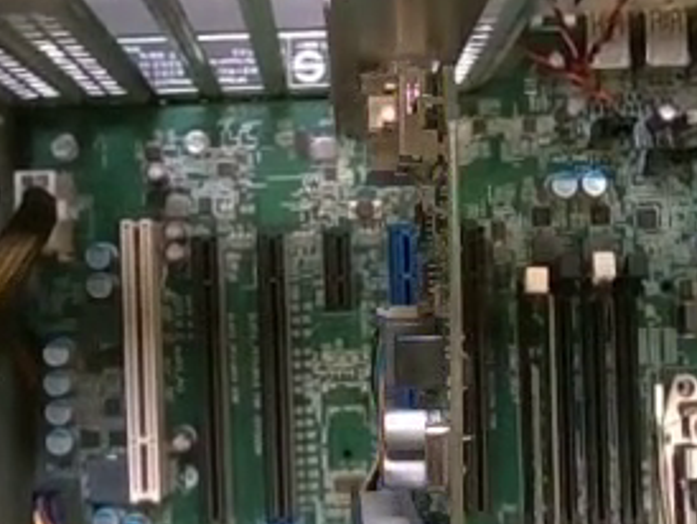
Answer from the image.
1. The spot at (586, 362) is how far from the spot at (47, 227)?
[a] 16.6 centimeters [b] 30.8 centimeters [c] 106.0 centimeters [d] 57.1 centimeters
a
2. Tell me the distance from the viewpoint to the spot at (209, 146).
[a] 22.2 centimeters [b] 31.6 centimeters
b
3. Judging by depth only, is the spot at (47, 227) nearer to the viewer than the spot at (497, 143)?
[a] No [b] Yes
b
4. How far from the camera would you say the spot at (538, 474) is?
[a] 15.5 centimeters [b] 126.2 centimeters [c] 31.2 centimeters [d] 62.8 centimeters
c
